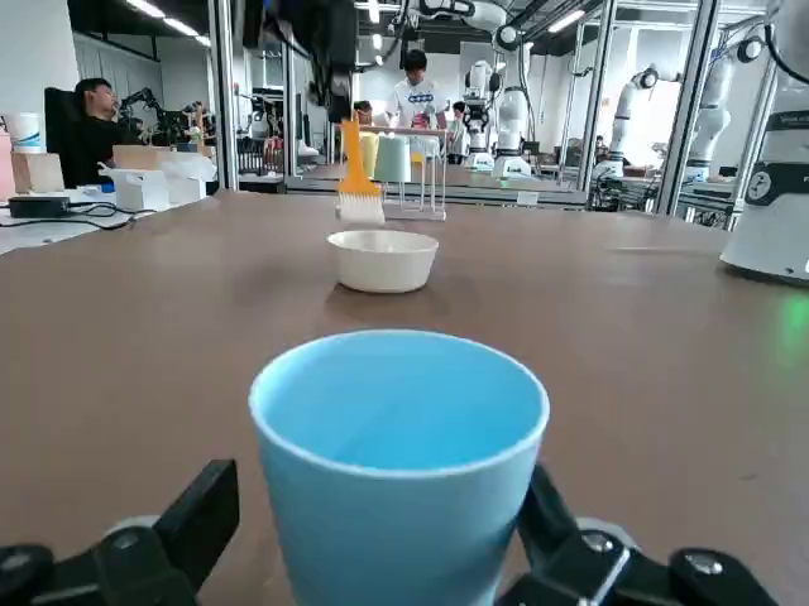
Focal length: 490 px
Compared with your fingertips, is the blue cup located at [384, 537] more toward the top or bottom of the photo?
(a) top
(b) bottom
b
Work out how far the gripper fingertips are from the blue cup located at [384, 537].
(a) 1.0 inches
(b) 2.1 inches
b
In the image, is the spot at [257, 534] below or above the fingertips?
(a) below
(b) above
a
